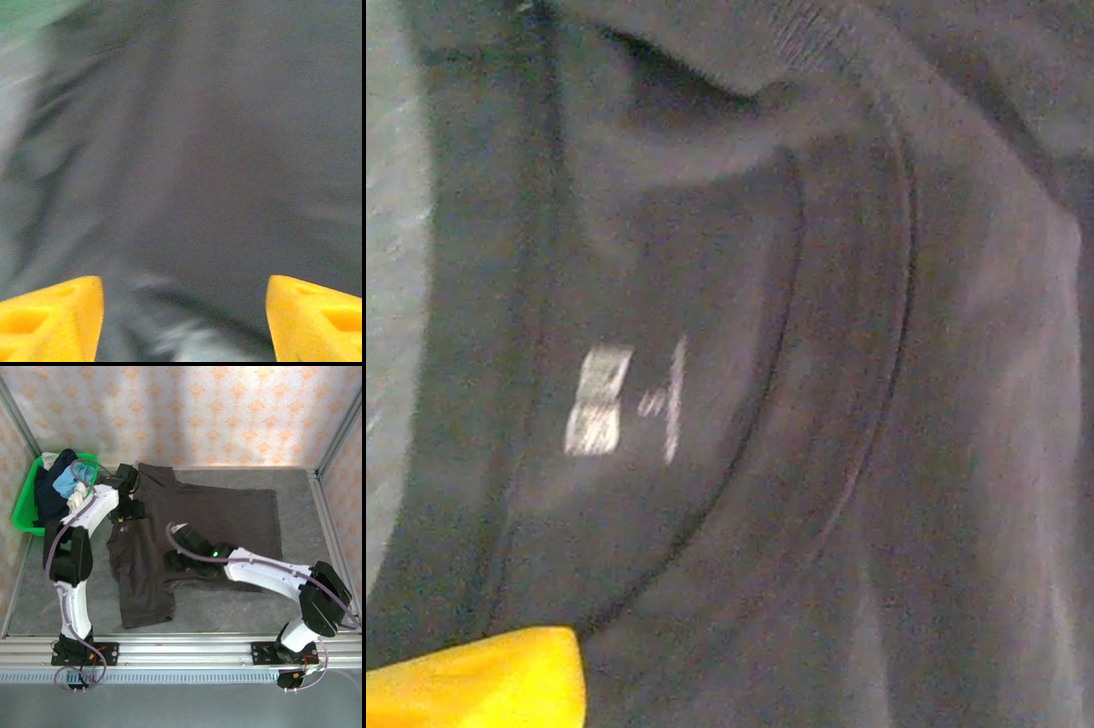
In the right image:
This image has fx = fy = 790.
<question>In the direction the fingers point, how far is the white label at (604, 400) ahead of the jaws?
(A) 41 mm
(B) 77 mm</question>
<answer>B</answer>
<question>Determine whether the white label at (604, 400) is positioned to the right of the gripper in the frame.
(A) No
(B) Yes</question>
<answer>A</answer>
